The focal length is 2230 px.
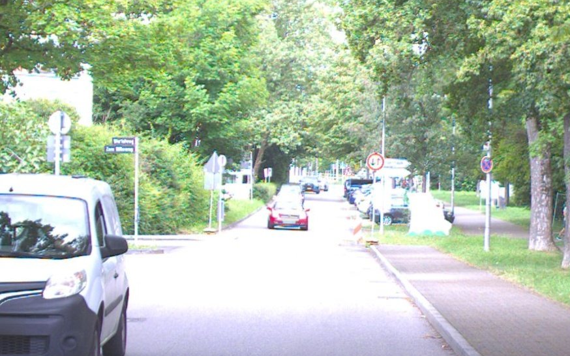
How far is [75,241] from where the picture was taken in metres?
21.3

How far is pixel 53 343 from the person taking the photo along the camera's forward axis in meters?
19.3

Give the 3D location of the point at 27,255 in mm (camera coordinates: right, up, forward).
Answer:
(-2288, -683, 19917)

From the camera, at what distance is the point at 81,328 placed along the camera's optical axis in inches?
753

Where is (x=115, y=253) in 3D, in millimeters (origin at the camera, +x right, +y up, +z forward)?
(-1511, -673, 19982)

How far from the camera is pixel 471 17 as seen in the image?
42.7m

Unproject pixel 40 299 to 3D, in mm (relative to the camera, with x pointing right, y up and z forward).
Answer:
(-2083, -1029, 19077)

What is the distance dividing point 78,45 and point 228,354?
126ft

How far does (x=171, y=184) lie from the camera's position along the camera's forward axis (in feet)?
252

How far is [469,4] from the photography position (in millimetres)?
43808

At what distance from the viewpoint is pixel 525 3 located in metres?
37.1

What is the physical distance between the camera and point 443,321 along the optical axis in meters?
29.5

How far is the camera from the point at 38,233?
21.7 metres
